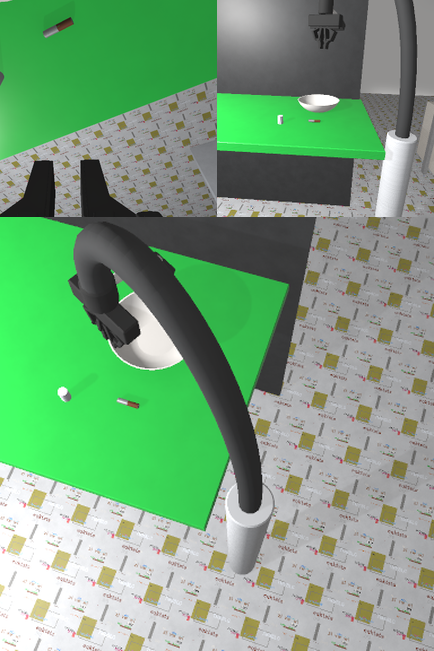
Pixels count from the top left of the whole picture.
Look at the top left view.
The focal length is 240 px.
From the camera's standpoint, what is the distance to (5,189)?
194.9 cm

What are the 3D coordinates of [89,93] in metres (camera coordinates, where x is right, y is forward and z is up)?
(-0.032, 0.403, 0.024)

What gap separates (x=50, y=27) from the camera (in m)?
0.324

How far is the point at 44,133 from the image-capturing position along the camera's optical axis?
444 mm

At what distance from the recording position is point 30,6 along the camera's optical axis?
31.1 cm

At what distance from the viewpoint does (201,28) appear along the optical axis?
0.361 metres

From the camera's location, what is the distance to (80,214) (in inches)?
88.34

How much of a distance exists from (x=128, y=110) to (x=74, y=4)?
0.198 metres

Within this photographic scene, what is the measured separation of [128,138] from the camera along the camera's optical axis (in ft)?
5.712

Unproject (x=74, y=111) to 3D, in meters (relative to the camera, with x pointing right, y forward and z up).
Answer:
(-0.061, 0.421, -0.006)

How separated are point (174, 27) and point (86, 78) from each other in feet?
0.478

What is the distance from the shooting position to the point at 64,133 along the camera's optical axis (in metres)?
0.449
